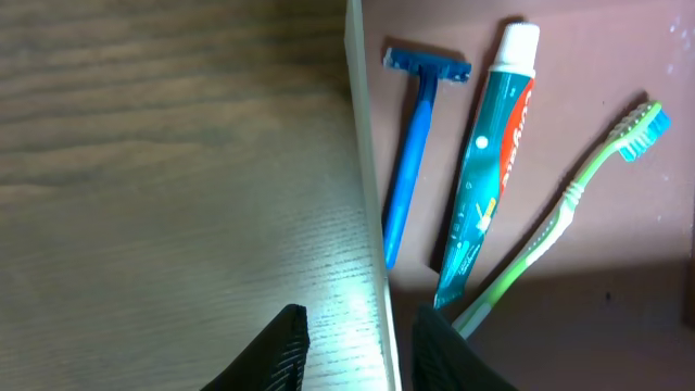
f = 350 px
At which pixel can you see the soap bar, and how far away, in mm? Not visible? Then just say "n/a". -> n/a
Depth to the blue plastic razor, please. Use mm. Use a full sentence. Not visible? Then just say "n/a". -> The range from the camera to the blue plastic razor is 186 millimetres.
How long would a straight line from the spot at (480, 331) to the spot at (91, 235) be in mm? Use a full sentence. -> The Euclidean distance from the spot at (480, 331) to the spot at (91, 235) measures 232 millimetres.
